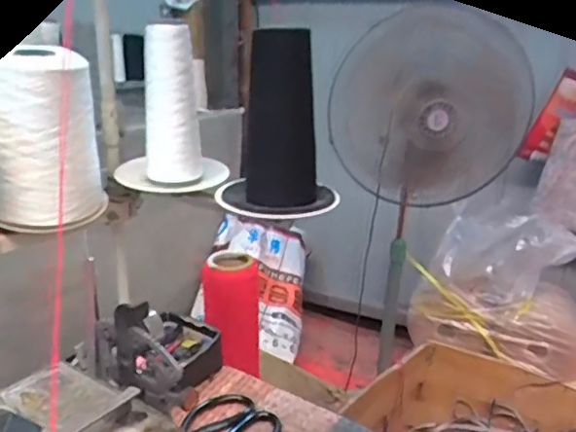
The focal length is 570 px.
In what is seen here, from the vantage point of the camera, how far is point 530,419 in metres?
1.073

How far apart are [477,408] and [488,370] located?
91 millimetres

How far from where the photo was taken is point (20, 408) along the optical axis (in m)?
0.368

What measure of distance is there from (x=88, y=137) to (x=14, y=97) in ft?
0.263

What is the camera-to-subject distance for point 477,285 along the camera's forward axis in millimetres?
1779

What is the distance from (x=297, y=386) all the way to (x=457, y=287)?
845mm

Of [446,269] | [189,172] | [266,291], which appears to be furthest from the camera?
[266,291]

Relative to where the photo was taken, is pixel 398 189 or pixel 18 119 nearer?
pixel 18 119

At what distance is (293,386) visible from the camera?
110.9 cm

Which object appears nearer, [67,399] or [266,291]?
[67,399]

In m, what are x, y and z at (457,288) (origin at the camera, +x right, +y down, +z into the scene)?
(0.527, 0.225, 1.778)

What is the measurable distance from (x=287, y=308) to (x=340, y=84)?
90.5cm

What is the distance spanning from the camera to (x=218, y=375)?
759 mm

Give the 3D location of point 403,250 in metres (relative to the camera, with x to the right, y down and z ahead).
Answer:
(0.349, 0.105, 1.735)

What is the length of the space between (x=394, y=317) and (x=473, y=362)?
113.3 cm

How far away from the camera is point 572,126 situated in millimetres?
1643

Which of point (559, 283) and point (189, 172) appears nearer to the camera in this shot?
point (189, 172)

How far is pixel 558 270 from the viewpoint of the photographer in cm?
183.5

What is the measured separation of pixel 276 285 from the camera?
2063 millimetres

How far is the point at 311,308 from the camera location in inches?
96.83

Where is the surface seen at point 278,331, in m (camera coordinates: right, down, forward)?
(-0.032, 0.399, 1.984)

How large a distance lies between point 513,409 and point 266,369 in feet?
1.559

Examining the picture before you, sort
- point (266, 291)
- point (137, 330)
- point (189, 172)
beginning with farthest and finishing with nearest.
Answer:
1. point (266, 291)
2. point (189, 172)
3. point (137, 330)
